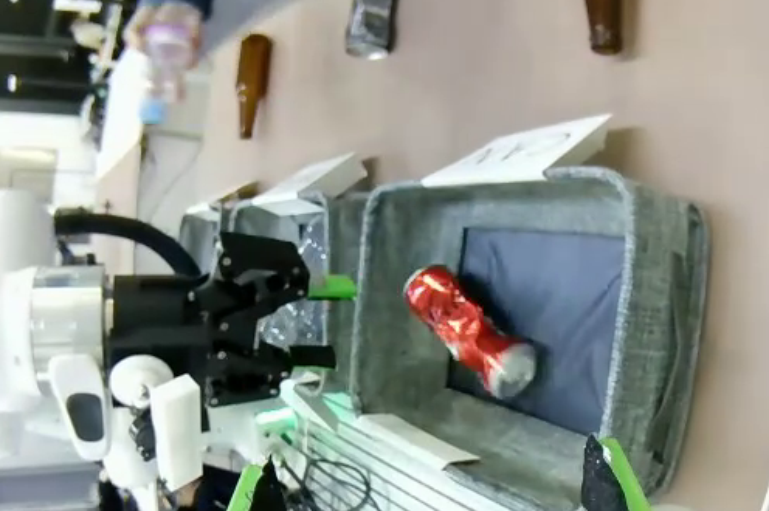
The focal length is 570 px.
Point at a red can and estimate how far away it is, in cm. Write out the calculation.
Pixel: (496, 356)
Edge pixels: (415, 274), (526, 384)
Apparent size = √((526 - 415)² + (384 - 274)²) = 156 px
Real size ≈ 13.5 cm
Distance from the camera = focal length × real size / apparent size = 570 × 13.5 / 156 = 49.3 cm
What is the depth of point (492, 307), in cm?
51.3
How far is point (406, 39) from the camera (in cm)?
60.3
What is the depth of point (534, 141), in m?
0.401
